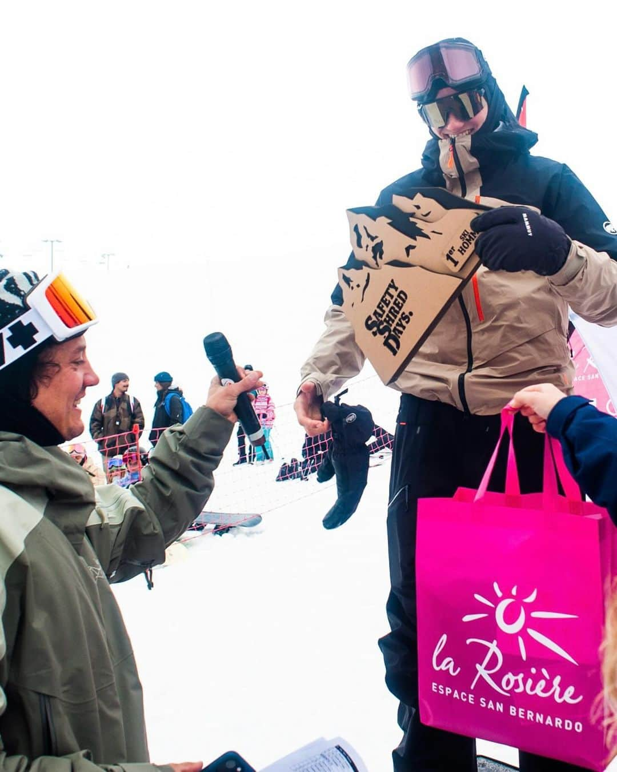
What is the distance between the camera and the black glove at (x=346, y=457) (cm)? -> Approximately 218.8 cm.
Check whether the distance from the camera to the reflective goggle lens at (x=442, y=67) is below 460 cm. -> Yep.
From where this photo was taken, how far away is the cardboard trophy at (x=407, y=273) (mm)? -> Approximately 1970 mm.
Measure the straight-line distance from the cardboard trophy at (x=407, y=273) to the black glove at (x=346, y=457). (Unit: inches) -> Approximately 18.4 in.
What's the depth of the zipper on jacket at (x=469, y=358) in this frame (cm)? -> Approximately 207.8 cm.
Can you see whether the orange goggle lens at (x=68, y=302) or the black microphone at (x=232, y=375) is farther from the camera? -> The black microphone.
